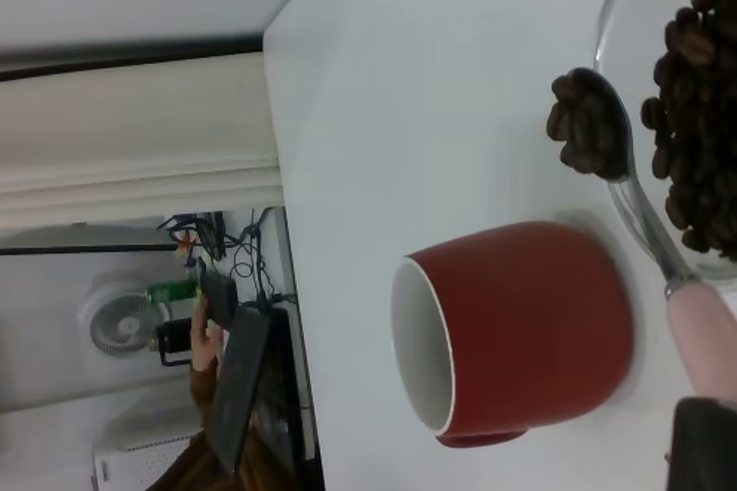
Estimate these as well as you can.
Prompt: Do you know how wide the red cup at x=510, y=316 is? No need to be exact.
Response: 11 cm

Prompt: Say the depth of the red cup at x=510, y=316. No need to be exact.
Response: 37 cm

